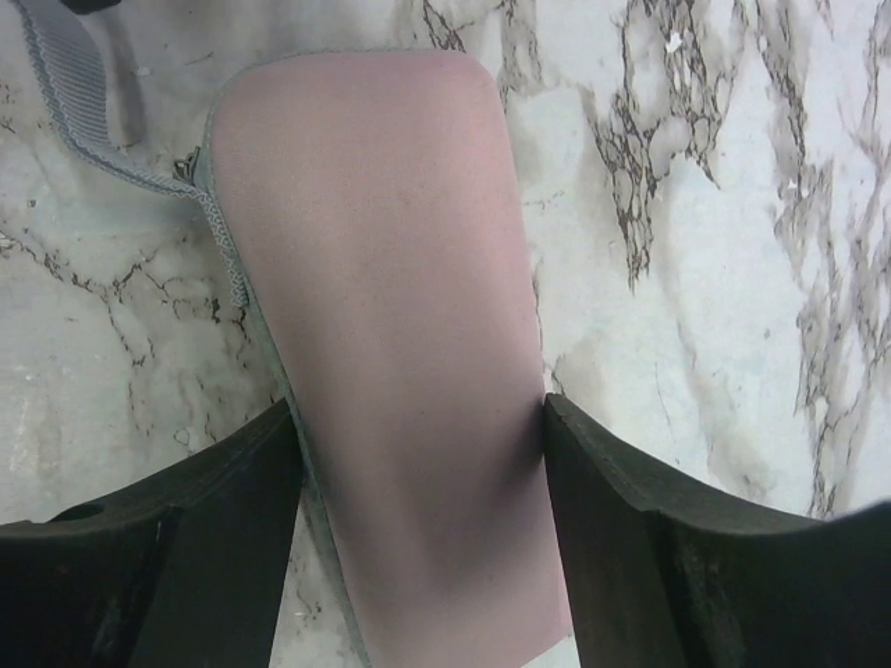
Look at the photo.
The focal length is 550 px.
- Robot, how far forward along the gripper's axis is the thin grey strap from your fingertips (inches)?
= 1.9
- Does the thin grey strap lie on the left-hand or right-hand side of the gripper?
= left
